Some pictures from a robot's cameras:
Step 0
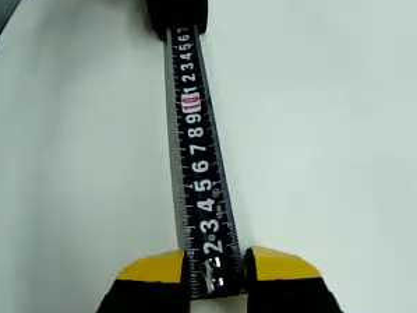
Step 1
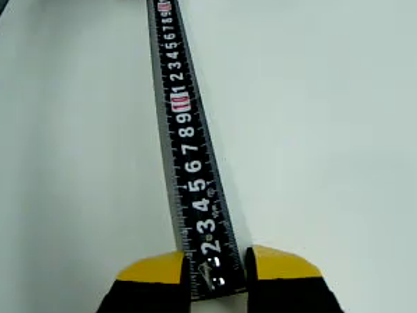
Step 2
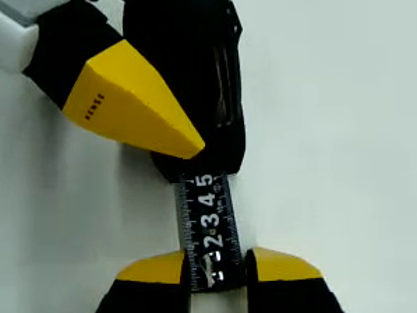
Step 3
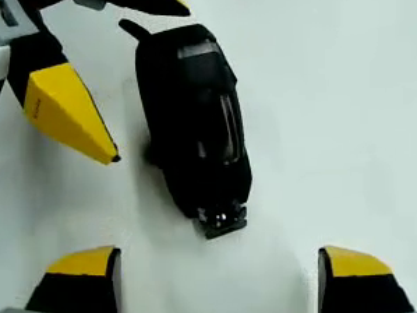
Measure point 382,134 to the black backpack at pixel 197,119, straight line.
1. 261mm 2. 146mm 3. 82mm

2.

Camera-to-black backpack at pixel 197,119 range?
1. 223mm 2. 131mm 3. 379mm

2.

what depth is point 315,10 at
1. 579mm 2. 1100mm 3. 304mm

3.

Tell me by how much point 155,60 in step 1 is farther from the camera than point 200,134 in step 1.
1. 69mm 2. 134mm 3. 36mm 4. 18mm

3.

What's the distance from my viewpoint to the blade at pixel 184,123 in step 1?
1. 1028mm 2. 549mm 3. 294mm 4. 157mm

4.

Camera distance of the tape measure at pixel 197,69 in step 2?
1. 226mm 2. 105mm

2.

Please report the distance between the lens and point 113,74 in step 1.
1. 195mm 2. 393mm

1.

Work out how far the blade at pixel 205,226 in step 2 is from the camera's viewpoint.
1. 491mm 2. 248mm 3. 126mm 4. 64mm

3.

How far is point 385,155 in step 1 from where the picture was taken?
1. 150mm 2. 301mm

1.

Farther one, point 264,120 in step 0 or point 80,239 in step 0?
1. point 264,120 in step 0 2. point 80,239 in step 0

1.

